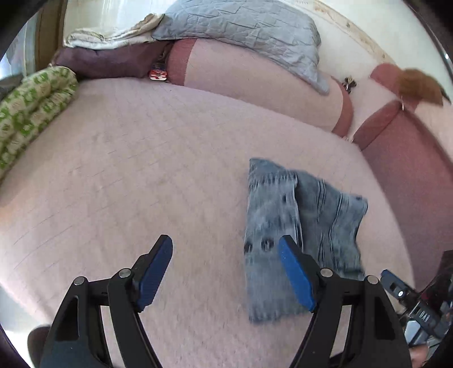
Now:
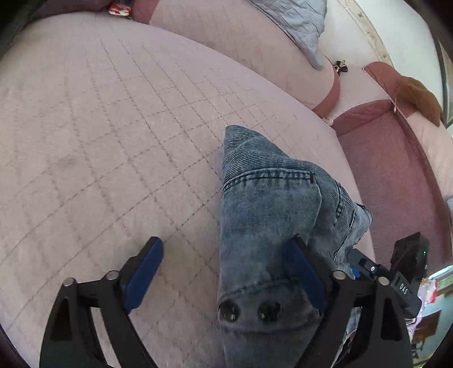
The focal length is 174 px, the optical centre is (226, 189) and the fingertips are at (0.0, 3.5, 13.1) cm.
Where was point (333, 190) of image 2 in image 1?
[314, 185]
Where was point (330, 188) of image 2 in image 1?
[311, 185]
